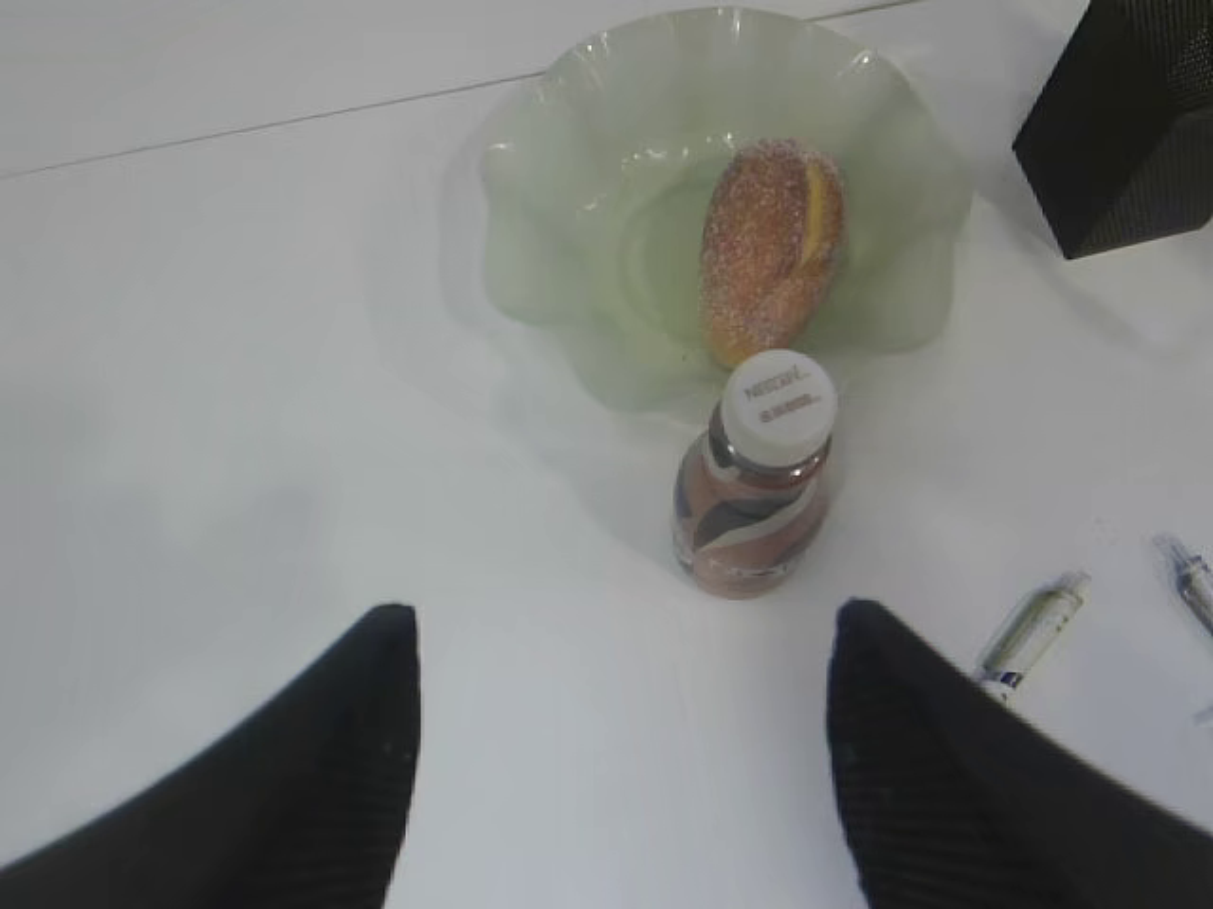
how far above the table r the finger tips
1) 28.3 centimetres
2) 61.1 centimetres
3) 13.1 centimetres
1) 28.3 centimetres
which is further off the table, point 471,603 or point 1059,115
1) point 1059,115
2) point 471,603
1) point 1059,115
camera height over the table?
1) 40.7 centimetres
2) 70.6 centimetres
1) 40.7 centimetres
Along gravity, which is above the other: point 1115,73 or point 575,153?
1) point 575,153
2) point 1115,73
2) point 1115,73
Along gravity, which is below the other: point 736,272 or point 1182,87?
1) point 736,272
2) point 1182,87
1) point 736,272
